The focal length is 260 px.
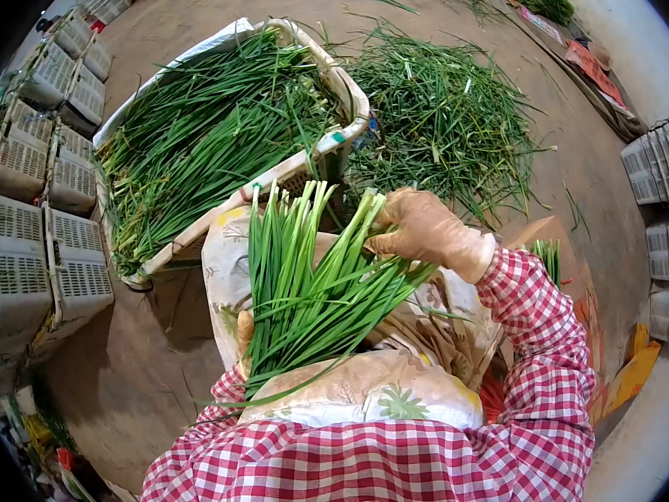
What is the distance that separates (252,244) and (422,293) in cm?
31.4

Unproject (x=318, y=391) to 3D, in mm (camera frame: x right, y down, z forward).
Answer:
(-17, 135, 221)

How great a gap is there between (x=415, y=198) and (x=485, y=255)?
3.75 inches

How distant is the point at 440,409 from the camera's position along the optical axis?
19.8cm

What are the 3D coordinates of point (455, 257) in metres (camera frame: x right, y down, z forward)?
(0.115, 0.007, 0.226)

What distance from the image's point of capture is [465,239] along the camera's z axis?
0.735 feet

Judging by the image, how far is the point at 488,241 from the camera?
22.3 centimetres

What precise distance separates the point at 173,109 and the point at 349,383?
0.675 m

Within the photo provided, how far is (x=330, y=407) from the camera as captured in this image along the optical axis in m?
0.200

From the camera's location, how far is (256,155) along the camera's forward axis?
0.507 metres

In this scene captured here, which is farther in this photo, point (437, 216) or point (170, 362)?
point (170, 362)

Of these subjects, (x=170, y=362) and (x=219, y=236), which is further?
(x=170, y=362)

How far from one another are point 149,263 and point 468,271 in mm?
568

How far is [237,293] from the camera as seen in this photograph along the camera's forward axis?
36.2cm

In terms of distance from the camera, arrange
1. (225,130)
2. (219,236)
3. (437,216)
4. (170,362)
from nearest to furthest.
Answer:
(437,216)
(219,236)
(225,130)
(170,362)

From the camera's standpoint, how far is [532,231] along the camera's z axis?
53.7 centimetres

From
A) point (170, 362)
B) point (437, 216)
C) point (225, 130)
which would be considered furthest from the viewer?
point (170, 362)

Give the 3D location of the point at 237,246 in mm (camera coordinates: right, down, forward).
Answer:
(-144, -6, 361)

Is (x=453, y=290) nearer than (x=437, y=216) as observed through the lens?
No

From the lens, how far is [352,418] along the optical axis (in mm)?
192

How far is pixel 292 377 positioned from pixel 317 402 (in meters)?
0.058

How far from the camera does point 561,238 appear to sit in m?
0.496

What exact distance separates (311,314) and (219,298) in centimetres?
16.2
